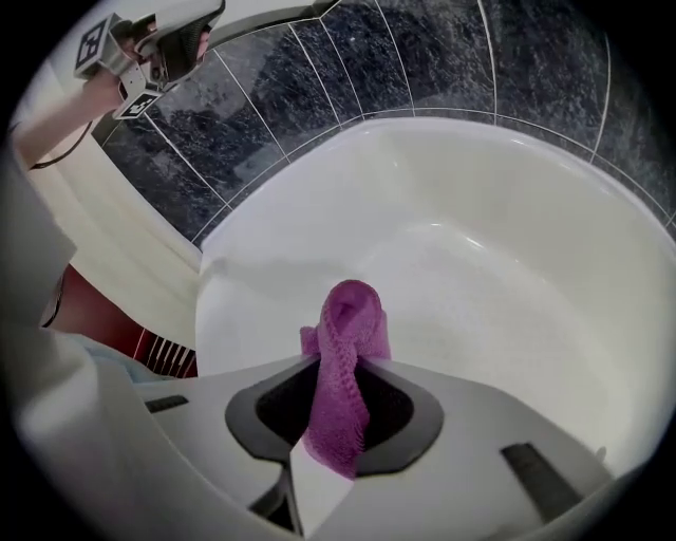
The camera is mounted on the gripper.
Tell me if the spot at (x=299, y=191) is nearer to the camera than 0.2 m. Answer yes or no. No.
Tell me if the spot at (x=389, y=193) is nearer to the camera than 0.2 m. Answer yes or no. No.
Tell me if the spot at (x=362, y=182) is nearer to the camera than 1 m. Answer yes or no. Yes.
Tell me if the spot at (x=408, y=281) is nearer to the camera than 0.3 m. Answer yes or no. No.
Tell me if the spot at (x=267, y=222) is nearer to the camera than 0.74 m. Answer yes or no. Yes.
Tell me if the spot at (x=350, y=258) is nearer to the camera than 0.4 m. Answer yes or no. No.
